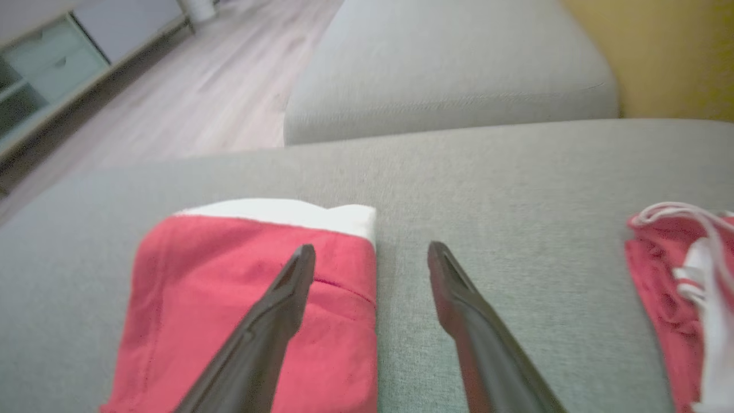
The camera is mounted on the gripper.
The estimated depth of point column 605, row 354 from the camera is 15.9 cm.
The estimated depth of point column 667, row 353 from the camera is 15.0 cm.
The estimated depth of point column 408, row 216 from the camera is 24.5 cm.
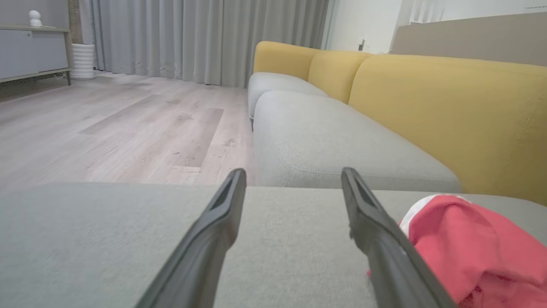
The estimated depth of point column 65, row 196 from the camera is 34.9 cm.
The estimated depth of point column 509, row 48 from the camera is 88.2 cm.
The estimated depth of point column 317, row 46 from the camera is 350.7 cm.
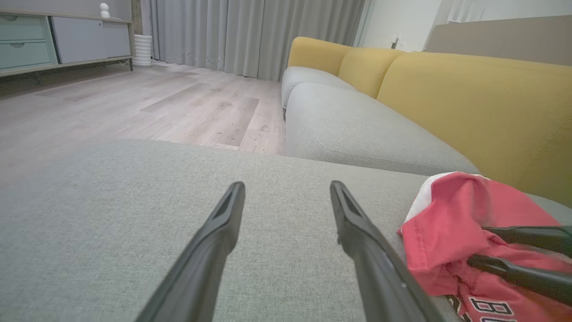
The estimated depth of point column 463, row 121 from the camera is 80.4 cm.
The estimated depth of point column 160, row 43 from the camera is 314.8 cm.
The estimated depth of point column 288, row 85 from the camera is 174.7 cm.
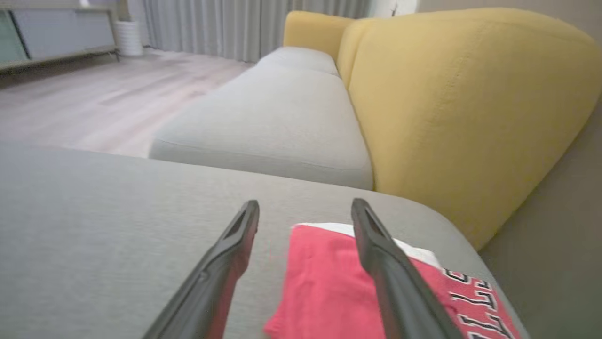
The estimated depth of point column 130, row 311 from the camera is 19.1 cm.
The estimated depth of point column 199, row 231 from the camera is 27.0 cm.
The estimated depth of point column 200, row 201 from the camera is 31.5 cm.
